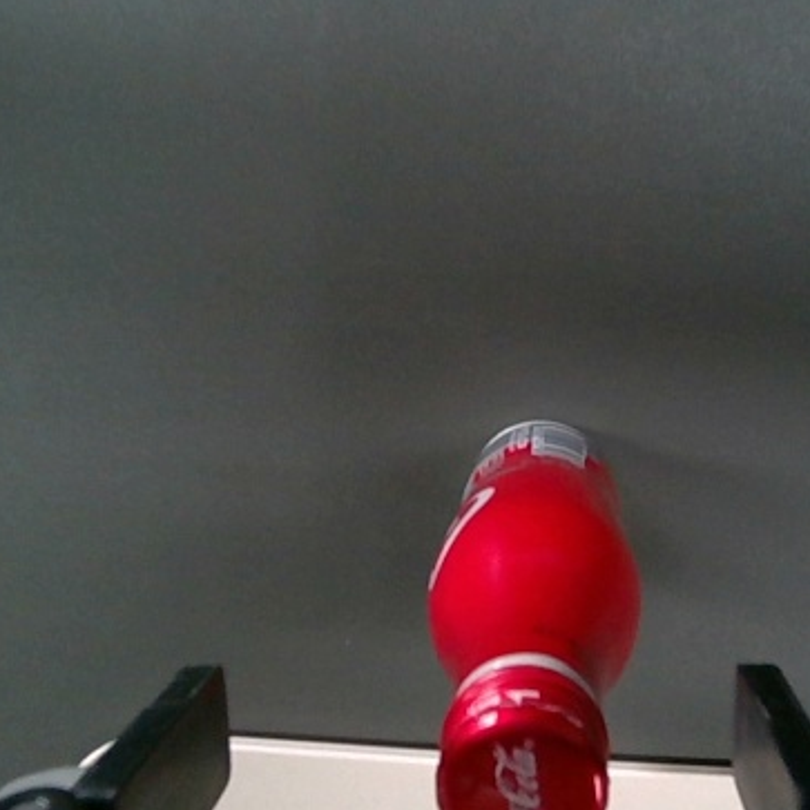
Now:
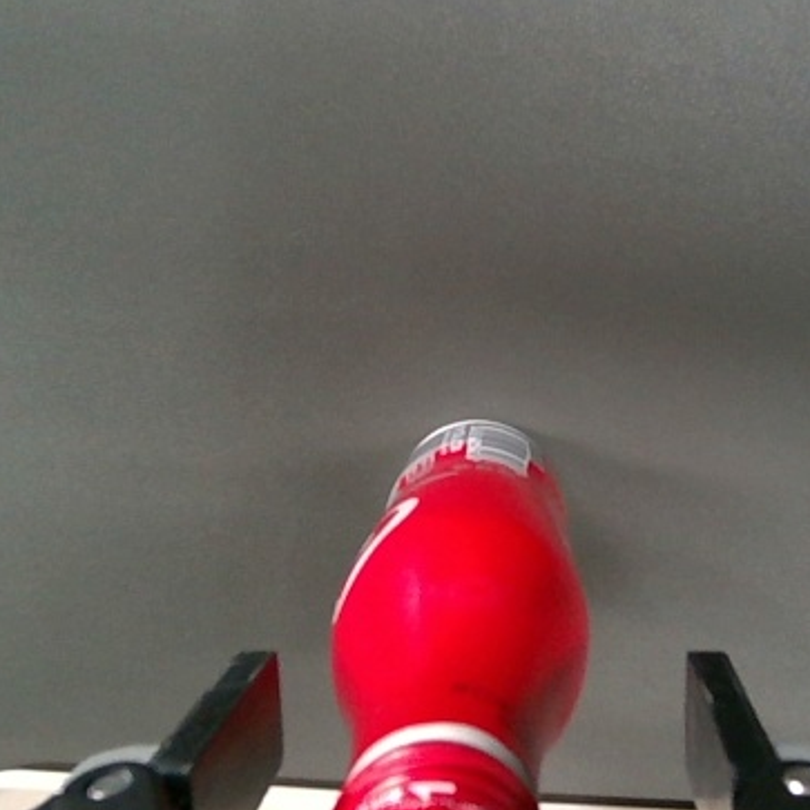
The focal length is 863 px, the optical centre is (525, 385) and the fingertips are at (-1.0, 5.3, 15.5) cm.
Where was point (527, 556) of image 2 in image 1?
[588, 534]
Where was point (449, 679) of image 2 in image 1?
[528, 623]
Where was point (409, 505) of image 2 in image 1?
[487, 493]
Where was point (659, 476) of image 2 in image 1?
[703, 467]
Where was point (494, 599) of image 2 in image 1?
[561, 566]
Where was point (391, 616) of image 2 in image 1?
[478, 580]
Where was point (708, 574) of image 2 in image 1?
[750, 554]
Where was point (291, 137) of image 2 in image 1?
[371, 177]
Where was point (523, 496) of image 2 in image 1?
[582, 485]
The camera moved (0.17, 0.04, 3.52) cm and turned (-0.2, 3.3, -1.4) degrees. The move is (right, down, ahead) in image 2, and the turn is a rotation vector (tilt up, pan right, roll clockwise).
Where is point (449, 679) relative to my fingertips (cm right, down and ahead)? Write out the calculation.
Match in image 1: (528, 623)
Lens distortion: small
With the camera's turn undone = (528, 623) rotated by (0.2, -3.3, 1.4) degrees = (472, 620)
Parallax in y = 620 − 679 = -59 px
Pixels from centre = 620 − 385 = 235 px
Depth = (focal length × move down − pixels from centre × move ahead) ÷ parallax = (863 × 0.04 − 235 × 3.52) ÷ (-59) = (34.52 − 827.2) ÷ (-59) = -792.68 ÷ (-59) = 13.4 cm
Right of the camera = (x − centre x) × depth ÷ focal length = (449 − 525) × 13.4 ÷ 863 = -1.2 cm
Down from the camera = (y − centre y) × depth ÷ focal length = (679 − 385) × 13.4 ÷ 863 = 4.6 cm
From the fingertips = (right, down, depth) − fingertips = (-1.2, 4.6, 13.4) − (-1.0, 5.3, 15.5) = (-0.2, -0.7, -2.1) cm
Would the fingertips close on that exact spot? yes
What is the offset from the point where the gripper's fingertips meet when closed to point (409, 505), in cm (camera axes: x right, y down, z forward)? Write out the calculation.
Match in image 1: (487, 493)
Lens distortion: small
With the camera's turn undone = (487, 493) rotated by (0.2, -3.3, 1.4) degrees = (434, 489)
Parallax in x = 434 − 409 = 25 px
Pixels from centre = 434 − 525 = -91 px
Depth = (focal length × move right − pixels from centre × move ahead) ÷ parallax = (863 × 0.17 − (-91) × 3.52) ÷ 25 = (146.71 − (-320.32)) ÷ 25 = 467.03 ÷ 25 = 18.7 cm
Right of the camera = (x − centre x) × depth ÷ focal length = (409 − 525) × 18.7 ÷ 863 = -2.5 cm
Down from the camera = (y − centre y) × depth ÷ focal length = (505 − 385) × 18.7 ÷ 863 = 2.6 cm
From the fingertips = (right, down, depth) − fingertips = (-2.5, 2.6, 18.7) − (-1.0, 5.3, 15.5) = (-1.5, -2.7, 3.2) cm
Would the fingertips close on that exact spot? no
